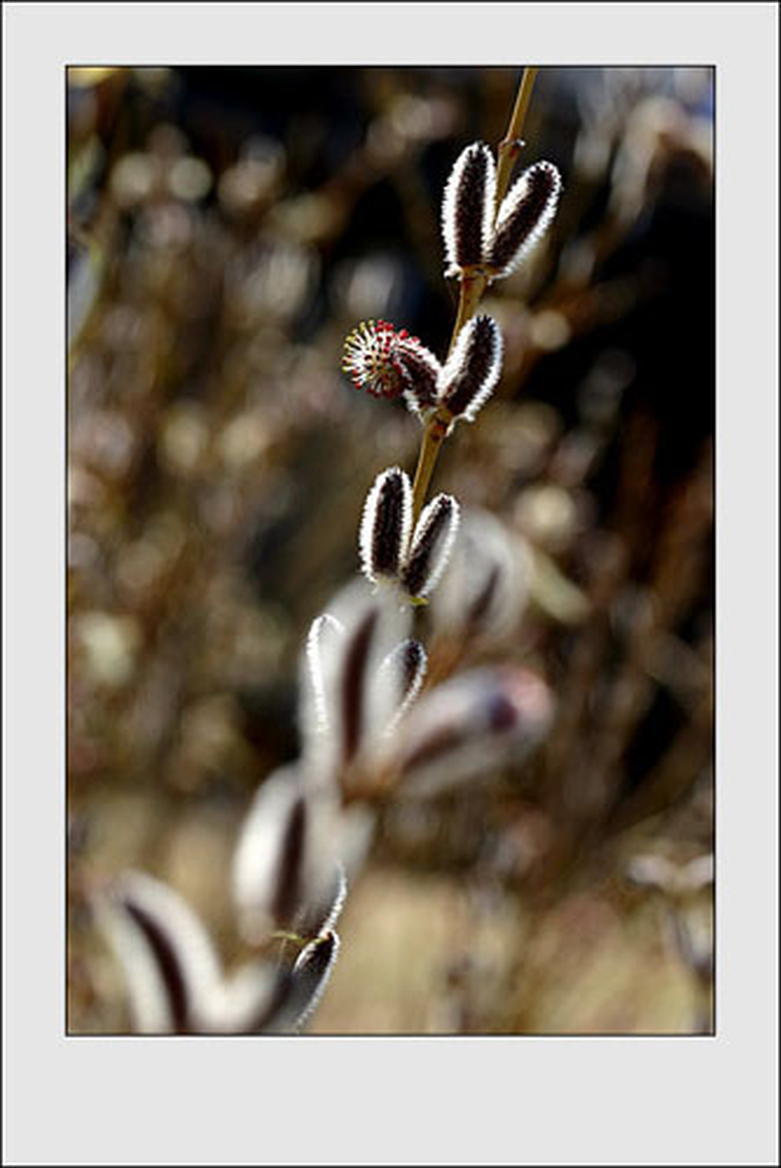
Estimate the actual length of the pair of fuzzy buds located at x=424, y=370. about 1.3 inches
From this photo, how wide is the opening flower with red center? about 0.6 inches
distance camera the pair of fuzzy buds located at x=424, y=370 about 16.8 inches
